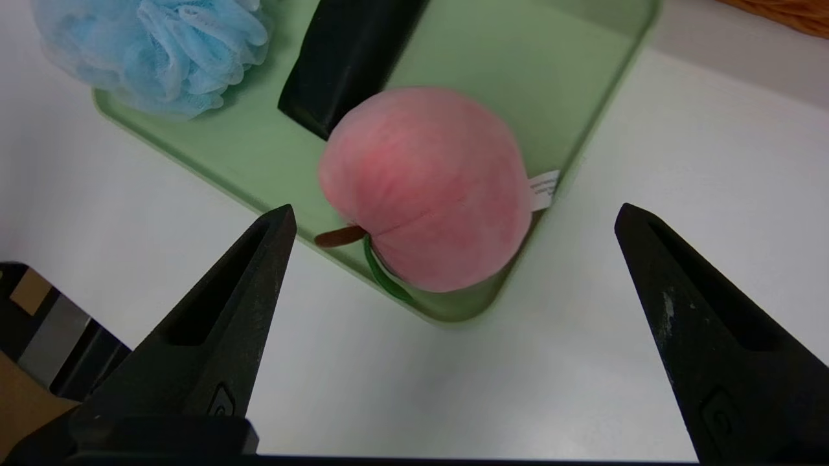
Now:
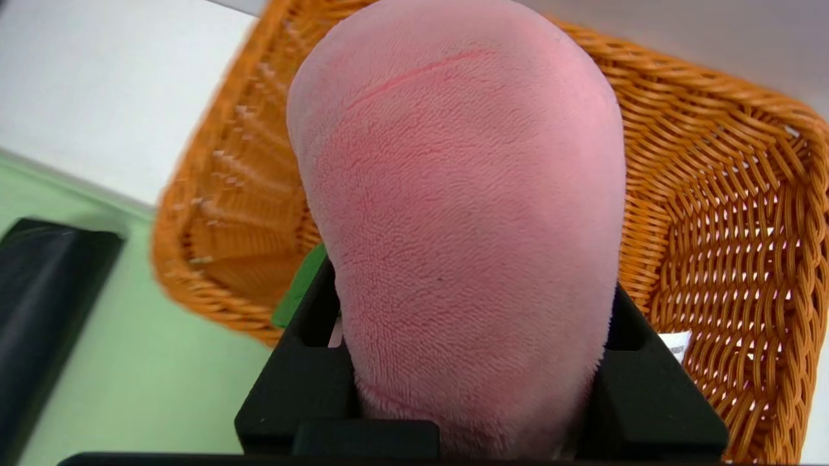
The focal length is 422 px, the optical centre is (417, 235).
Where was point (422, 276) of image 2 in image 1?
moved
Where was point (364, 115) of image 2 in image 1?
moved
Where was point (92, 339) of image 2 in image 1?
[427, 24]
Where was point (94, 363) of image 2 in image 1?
[429, 42]
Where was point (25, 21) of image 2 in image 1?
out of view
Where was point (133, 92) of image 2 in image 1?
out of view
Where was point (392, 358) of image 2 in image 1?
moved
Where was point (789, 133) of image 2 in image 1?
out of view
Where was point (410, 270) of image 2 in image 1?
moved
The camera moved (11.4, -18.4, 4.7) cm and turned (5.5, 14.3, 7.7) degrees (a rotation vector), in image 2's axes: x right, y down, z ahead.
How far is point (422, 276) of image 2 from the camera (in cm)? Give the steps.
In image 1: it moved, so can't triangulate
Depth ≈ 7.4 cm
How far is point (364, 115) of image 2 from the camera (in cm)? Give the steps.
In image 1: it moved, so can't triangulate
Depth ≈ 7.5 cm
